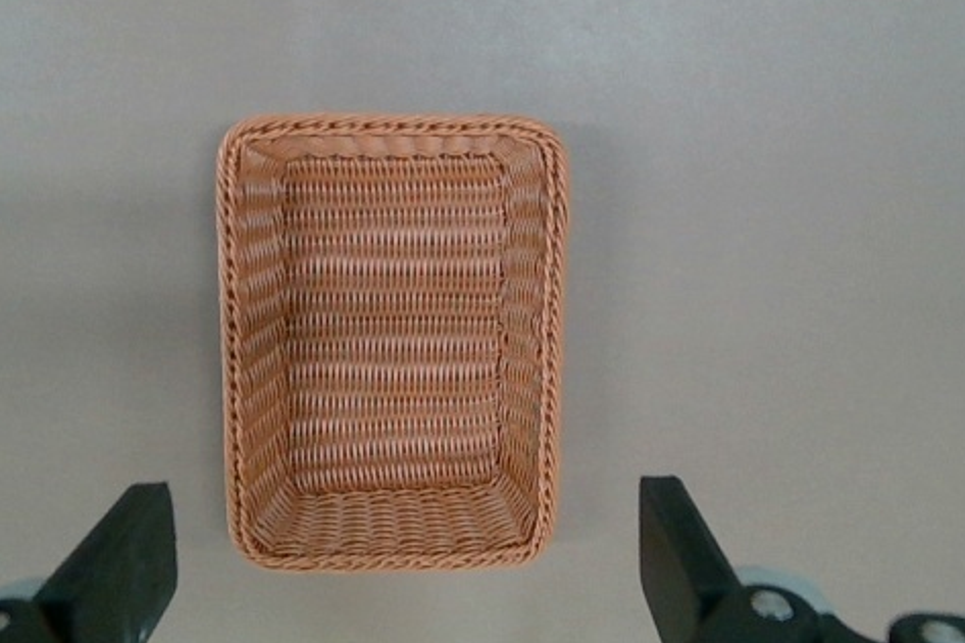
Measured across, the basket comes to twenty-four centimetres.
